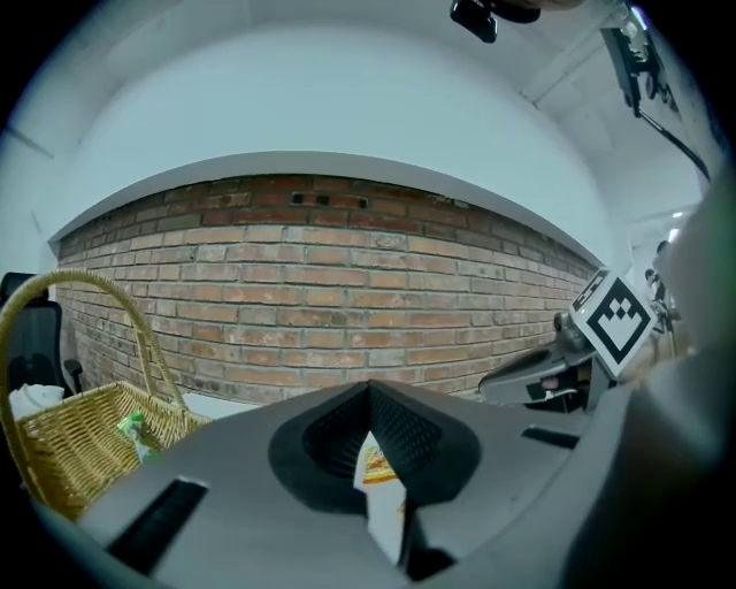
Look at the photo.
Measure the point at [307, 260] to the point at [474, 188], straight line. Report lengths in millimetres. Format: JSON Answer: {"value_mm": 542}
what is distance of the point at [474, 188] to the camera
Report lengths in millimetres. Format: JSON Answer: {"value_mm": 428}
Please tell me the depth of the point at [307, 296] as seen from the camera. Report lengths in millimetres. Format: JSON Answer: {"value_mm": 463}
Which of these two is further from the camera: the point at [321, 199], the point at [281, 425]? Format: JSON Answer: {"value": "point at [321, 199]"}
The point at [269, 285] is how far from the camera, in millimetres? Format: JSON Answer: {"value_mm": 446}
What is the direct line distance between the point at [269, 285] and the point at [321, 199], in millimetres? Format: JSON Answer: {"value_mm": 294}
